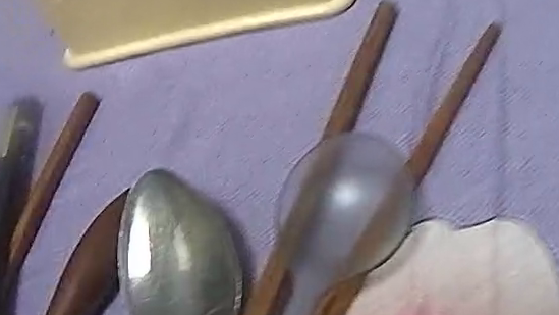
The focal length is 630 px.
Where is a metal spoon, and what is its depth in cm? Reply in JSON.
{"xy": [179, 265], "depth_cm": 15.8}
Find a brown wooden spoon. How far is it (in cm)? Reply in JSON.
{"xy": [79, 290], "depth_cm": 16.8}
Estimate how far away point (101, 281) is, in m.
0.172
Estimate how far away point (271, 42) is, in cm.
23.8
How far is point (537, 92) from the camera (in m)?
0.192
